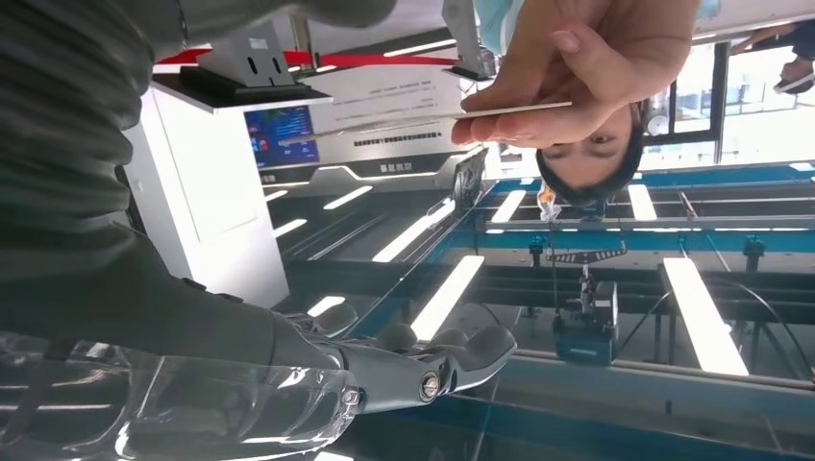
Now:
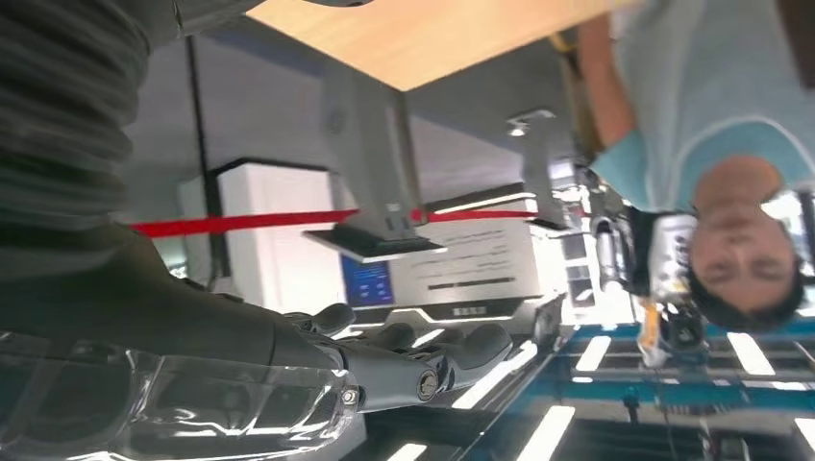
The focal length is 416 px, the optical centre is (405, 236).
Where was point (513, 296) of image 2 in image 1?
[439, 151]
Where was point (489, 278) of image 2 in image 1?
[416, 133]
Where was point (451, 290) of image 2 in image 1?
[377, 146]
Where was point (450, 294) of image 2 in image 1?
[376, 150]
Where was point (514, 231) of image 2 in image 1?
[442, 83]
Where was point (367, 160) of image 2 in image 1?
out of view
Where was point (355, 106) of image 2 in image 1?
out of view
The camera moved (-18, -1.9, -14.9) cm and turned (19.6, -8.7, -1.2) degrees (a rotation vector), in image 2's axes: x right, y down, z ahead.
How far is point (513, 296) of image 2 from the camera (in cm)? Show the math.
Same point in image 1: (439, 151)
Lens distortion: small
With the camera's turn undone = (439, 151) rotated by (-19.6, 8.7, 1.2) degrees = (504, 296)
Parallax in x = 504 − 513 = -9 px, too small to triangulate
Estimated depth ≈ 661.9 cm
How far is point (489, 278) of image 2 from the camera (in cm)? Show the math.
Same point in image 1: (416, 133)
Lens distortion: small
With the camera's turn undone = (416, 133) rotated by (-19.6, 8.7, 1.2) degrees = (480, 278)
Parallax in x = 480 − 489 = -9 px, too small to triangulate
Estimated depth ≈ 684.4 cm
